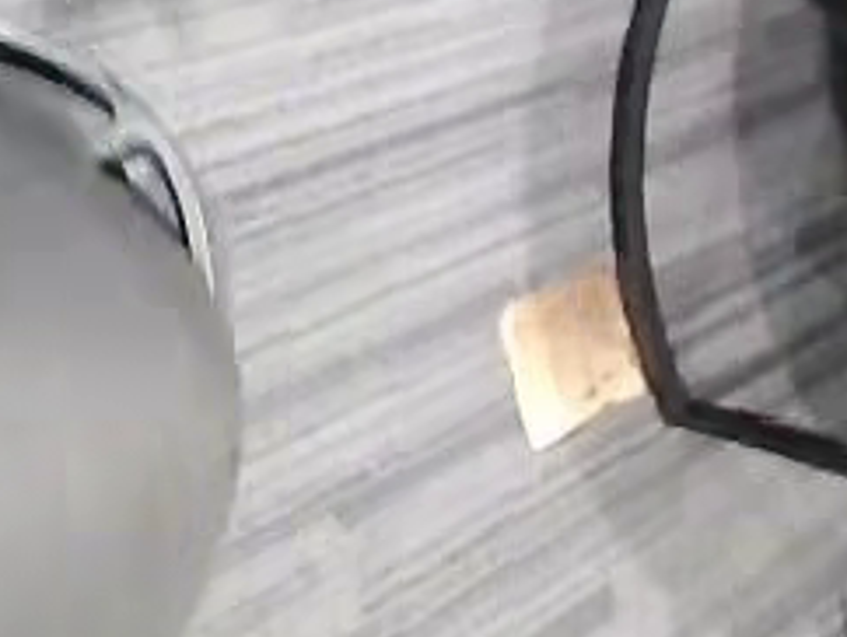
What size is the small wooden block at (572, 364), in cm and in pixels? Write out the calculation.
Actual span ≈ 10.0 cm
Edge pixels: (551, 289), (587, 417)
Apparent span = √((587 − 551)² + (417 − 289)²) = 133 px
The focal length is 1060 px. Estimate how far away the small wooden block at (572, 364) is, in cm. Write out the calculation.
Depth = focal length × actual span ÷ apparent span = 1060 × 10.0 ÷ 133 = 79.7 cm
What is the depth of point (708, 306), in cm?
83.8
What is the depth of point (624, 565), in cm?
79.4
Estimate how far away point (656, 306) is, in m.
0.749
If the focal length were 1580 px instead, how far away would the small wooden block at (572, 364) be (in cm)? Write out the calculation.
Depth = focal length × actual span ÷ apparent span = 1580 × 10.0 ÷ 133 = 118.8 cm
